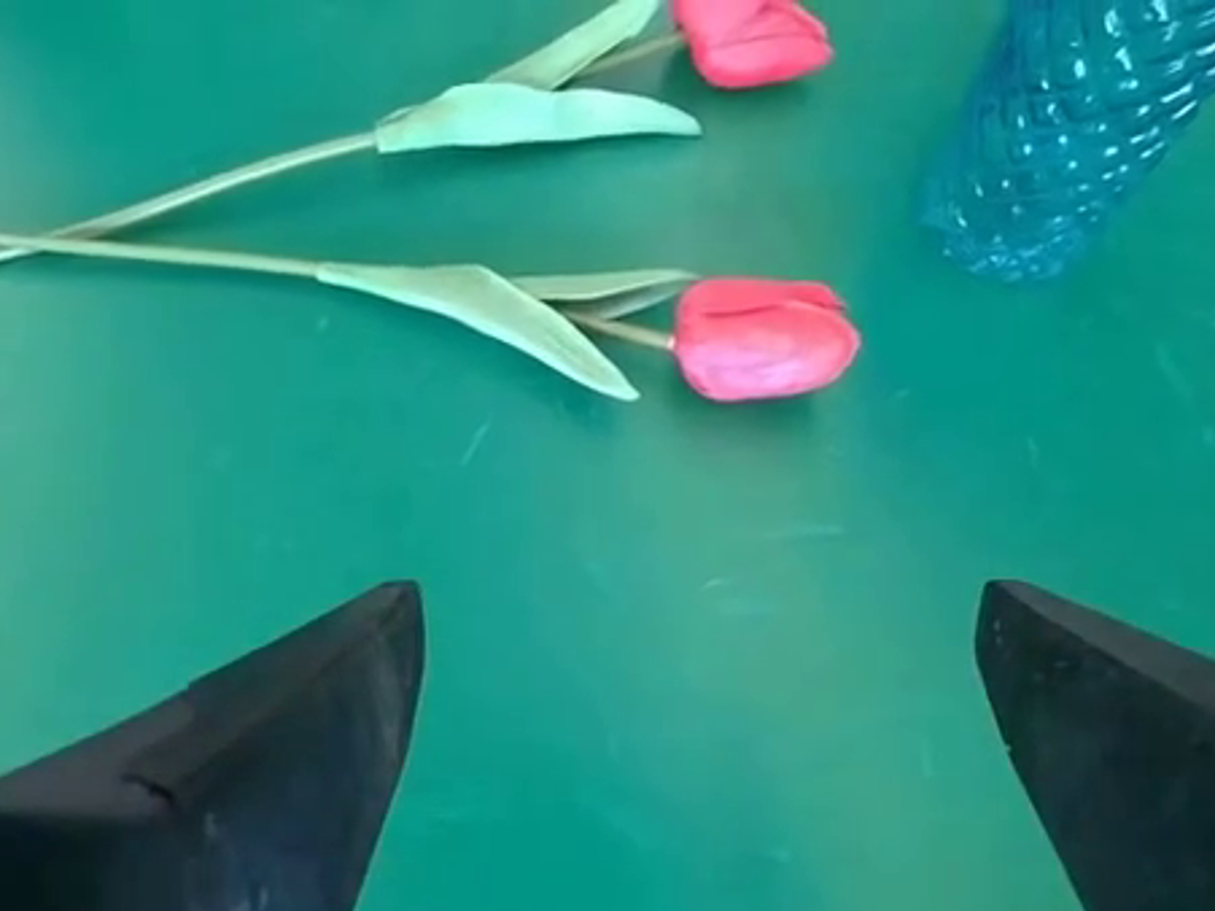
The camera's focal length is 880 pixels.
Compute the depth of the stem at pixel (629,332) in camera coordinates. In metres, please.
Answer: 0.26 metres
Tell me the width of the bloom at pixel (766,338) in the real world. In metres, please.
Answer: 0.03 metres
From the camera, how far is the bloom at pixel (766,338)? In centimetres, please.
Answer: 23 centimetres
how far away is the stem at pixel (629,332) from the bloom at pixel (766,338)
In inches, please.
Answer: 2 inches
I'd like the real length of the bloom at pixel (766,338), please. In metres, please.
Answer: 0.05 metres
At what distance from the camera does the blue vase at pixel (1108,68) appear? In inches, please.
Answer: 8 inches
